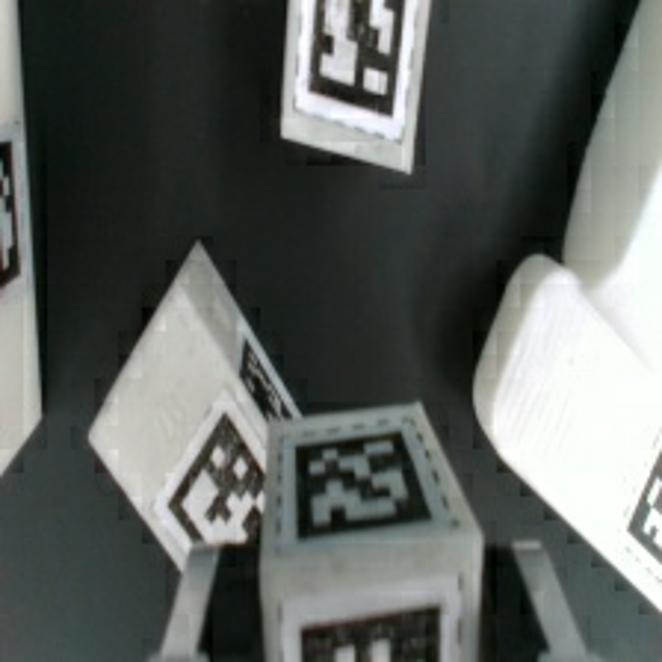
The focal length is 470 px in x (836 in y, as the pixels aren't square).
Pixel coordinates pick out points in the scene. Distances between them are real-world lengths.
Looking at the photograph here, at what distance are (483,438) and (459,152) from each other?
55 mm

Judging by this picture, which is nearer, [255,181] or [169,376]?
[169,376]

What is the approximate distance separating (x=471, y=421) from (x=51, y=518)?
0.134 meters

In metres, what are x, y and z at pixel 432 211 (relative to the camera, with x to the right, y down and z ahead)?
(0.030, -0.020, 0.143)

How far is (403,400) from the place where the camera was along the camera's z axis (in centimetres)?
15.2

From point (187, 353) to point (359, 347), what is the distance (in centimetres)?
5.6

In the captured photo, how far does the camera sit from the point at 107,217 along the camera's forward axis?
133 millimetres

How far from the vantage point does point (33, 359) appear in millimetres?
135

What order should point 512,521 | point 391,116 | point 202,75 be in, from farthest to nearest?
point 512,521 → point 202,75 → point 391,116

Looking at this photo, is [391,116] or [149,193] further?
[149,193]

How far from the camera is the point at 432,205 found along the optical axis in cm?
14.3

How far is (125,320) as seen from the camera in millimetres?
138

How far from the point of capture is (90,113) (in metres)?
0.128

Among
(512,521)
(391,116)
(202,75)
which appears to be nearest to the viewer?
(391,116)

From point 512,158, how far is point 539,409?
0.044 meters

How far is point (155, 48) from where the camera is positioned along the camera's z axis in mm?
128

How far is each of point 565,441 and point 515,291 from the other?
2.9cm

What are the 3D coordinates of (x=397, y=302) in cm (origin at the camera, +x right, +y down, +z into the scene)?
(1.9, -0.4, 14.6)

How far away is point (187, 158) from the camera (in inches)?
5.23

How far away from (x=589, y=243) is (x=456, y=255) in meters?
0.036

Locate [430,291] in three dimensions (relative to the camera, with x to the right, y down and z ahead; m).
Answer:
(0.030, -0.006, 0.147)

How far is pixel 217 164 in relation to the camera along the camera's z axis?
0.439ft
